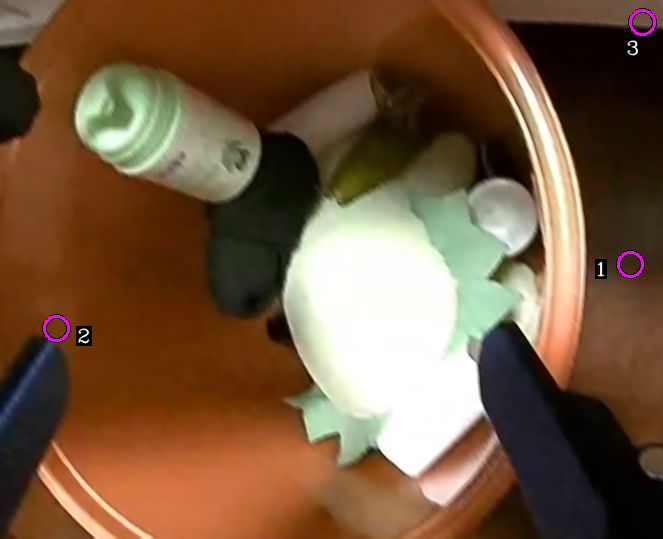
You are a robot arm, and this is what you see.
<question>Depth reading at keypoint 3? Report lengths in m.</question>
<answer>0.276</answer>
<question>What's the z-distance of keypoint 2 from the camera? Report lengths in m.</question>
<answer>0.273</answer>
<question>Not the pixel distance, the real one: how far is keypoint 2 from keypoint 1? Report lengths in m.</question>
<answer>0.344</answer>
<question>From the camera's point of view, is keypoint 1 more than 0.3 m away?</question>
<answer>yes</answer>
